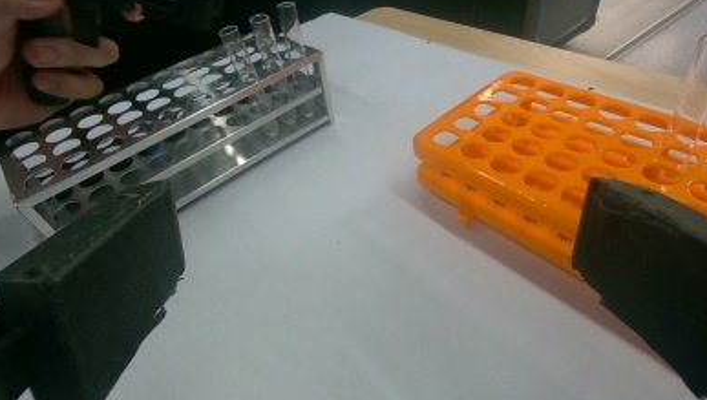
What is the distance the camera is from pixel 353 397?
20.2 cm

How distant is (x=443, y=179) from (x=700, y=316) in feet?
0.709

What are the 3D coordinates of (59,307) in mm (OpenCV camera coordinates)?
(-41, 15, 54)

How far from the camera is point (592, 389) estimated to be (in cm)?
19.1

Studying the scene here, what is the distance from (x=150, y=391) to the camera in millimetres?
217

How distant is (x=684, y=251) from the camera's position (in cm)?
6.3

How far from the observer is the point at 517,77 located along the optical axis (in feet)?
1.015

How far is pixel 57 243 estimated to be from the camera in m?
0.062

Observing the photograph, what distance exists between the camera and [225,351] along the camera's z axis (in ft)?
0.749

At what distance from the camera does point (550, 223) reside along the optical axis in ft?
0.710

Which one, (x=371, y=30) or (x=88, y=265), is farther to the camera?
(x=371, y=30)

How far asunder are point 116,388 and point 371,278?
0.520ft

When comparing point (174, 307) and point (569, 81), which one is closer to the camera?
point (174, 307)

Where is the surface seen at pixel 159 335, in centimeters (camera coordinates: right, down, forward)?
(-11.9, 8.3, 24.2)

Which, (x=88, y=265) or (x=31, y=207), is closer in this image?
(x=88, y=265)

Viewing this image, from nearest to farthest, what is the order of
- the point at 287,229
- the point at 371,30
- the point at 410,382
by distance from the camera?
the point at 410,382
the point at 287,229
the point at 371,30

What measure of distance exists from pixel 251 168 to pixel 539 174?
231 mm

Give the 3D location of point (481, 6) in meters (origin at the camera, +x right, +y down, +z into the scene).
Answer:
(0.448, -0.678, 1.380)

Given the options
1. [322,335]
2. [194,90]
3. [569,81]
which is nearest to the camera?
[322,335]

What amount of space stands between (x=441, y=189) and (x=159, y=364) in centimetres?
20.7

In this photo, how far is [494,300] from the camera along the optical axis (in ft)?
0.760

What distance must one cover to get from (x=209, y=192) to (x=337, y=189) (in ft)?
0.360
